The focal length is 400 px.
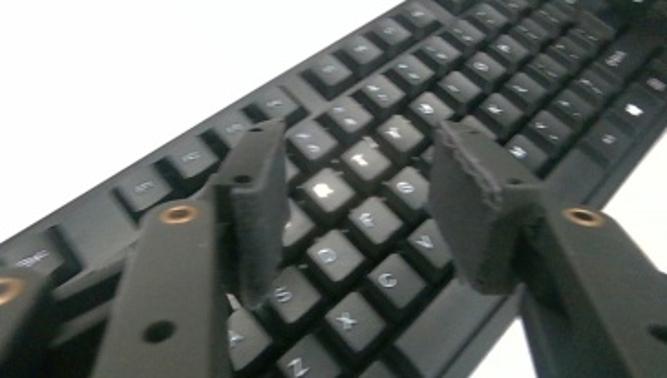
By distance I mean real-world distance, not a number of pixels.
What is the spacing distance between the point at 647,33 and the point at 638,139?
70 mm

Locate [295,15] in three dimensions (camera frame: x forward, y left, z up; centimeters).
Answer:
(21.2, 2.1, 9.3)

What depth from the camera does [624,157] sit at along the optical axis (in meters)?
0.16

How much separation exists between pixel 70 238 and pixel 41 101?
83 mm

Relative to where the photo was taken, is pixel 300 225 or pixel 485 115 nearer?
pixel 300 225

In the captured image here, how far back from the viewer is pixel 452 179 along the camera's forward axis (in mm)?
88

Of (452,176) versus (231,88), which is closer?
(452,176)

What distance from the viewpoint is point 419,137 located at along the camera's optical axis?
0.15 meters

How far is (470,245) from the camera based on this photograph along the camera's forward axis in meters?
0.08

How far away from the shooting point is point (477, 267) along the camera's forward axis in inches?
3.20

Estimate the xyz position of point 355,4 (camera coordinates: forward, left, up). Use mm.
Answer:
(221, -12, 103)

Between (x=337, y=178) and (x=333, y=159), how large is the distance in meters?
0.01

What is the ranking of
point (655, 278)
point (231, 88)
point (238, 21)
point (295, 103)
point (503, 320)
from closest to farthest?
point (655, 278) → point (503, 320) → point (295, 103) → point (231, 88) → point (238, 21)

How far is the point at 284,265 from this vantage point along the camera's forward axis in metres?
0.13

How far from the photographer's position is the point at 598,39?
0.19m

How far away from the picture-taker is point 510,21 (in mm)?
193

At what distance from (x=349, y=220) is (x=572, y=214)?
0.07 metres

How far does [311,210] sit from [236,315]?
41 mm

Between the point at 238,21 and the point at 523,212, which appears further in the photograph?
the point at 238,21

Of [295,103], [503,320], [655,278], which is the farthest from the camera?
[295,103]

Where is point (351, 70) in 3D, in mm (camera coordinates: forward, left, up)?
(171, -8, 51)

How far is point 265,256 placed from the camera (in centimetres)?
8.6

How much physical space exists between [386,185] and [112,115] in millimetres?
122
